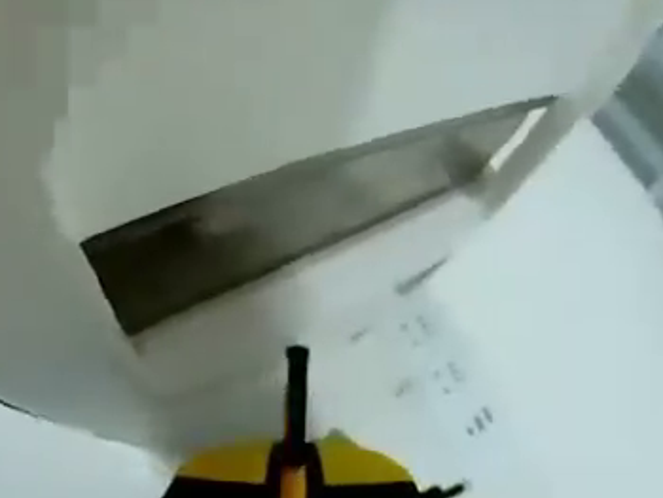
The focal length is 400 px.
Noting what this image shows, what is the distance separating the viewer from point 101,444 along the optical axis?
0.596ft

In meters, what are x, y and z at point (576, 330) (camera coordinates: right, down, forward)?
(0.238, 0.077, 0.330)

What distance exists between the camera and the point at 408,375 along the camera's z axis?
26.0 centimetres

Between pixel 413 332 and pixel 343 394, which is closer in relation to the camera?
pixel 343 394

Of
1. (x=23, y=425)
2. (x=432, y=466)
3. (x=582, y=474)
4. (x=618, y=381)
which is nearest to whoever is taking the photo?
(x=23, y=425)

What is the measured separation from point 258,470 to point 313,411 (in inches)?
5.81

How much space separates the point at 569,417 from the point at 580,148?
16.65 inches

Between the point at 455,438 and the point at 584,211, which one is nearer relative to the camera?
the point at 455,438

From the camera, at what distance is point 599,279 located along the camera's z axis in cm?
37.9

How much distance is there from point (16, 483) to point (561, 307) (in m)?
0.452

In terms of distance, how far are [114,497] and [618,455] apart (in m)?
0.418

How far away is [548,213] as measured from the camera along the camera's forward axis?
0.401 meters

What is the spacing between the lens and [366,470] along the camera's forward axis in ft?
0.296

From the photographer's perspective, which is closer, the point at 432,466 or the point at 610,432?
the point at 432,466

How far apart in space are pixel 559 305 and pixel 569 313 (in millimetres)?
15

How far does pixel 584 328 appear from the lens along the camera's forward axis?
13.14 inches

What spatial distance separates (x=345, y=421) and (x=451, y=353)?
96 millimetres

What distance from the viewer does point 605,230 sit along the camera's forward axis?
1.414 feet

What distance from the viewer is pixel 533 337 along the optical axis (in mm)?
309

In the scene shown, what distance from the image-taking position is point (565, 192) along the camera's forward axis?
43.8 cm

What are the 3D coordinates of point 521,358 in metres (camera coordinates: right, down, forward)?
(0.158, 0.089, 0.295)

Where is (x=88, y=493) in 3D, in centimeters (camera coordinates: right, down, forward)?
(-13.5, 13.9, 16.4)

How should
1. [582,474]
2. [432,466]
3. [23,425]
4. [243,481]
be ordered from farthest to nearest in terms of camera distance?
[582,474] > [432,466] > [23,425] > [243,481]
